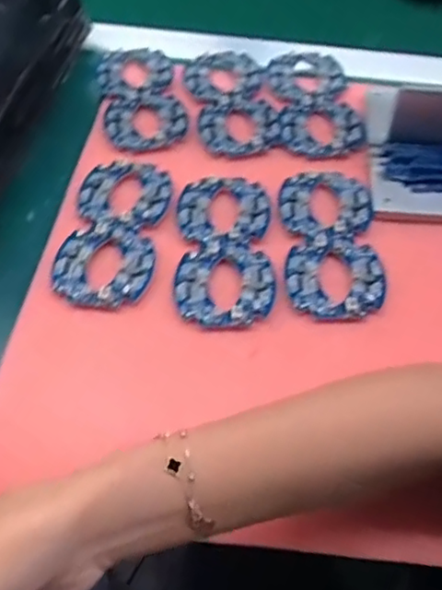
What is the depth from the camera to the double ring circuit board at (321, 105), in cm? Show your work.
Edge pixels: (302, 53), (326, 158)
True span across the line of sight ≈ 8.9 cm
Apparent span = √((326 - 302)² + (158 - 53)²) = 108 px
Focal length ≈ 630 px
Depth = focal length · true span / apparent span = 630 · 8.9 / 108 = 51.9 cm
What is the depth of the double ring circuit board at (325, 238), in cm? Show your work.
Edge pixels: (332, 172), (332, 320)
True span across the line of sight ≈ 10.2 cm
Apparent span = 320 - 172 = 148 px
Depth = focal length · true span / apparent span = 630 · 10.2 / 148 = 43.4 cm
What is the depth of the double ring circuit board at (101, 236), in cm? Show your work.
Edge pixels: (138, 162), (87, 307)
True span across the line of sight ≈ 10.7 cm
Apparent span = √((138 - 87)² + (307 - 162)²) = 154 px
Depth = focal length · true span / apparent span = 630 · 10.7 / 154 = 43.8 cm
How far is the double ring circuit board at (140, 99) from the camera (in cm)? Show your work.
Edge pixels: (144, 48), (143, 151)
True span across the line of sight ≈ 8.5 cm
Apparent span = √((144 - 143)² + (151 - 48)²) = 103 px
Depth = focal length · true span / apparent span = 630 · 8.5 / 103 = 52.0 cm
